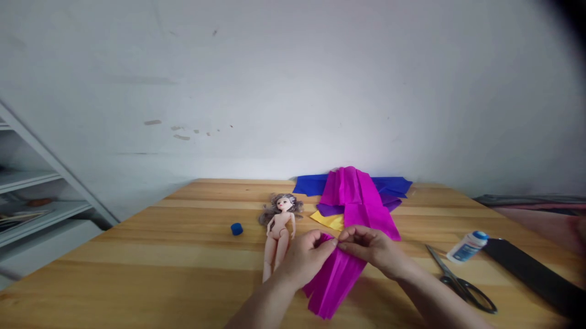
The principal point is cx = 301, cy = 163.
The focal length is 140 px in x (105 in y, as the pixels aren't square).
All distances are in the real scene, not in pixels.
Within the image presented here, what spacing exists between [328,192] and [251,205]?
297 millimetres

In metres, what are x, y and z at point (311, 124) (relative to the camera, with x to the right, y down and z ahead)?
(0.043, -0.218, 0.599)

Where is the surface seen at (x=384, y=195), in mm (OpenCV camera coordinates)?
(316, 163, 545)

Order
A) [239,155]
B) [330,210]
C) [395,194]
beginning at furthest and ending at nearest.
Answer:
[239,155] → [395,194] → [330,210]

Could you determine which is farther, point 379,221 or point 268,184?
point 268,184

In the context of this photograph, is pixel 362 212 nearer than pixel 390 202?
Yes

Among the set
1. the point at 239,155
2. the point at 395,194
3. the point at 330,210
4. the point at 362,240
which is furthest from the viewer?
the point at 239,155

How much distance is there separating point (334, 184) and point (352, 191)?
0.085 m

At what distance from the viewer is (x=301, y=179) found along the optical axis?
0.683m

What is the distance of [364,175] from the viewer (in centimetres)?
63.8

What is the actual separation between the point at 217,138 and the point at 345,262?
68.8 cm

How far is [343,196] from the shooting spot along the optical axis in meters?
0.524

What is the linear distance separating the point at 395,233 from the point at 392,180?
30.0cm

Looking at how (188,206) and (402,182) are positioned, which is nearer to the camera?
(188,206)

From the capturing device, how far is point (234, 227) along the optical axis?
15.46 inches

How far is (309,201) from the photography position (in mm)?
542

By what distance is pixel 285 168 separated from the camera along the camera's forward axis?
0.684 m

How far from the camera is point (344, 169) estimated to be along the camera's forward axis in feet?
2.142

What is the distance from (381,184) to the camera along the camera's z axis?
592 mm

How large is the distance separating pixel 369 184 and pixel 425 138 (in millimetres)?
384

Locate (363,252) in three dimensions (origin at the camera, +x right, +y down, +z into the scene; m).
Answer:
(0.099, 0.187, 0.229)

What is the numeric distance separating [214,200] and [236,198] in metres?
0.080

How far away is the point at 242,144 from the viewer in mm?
638
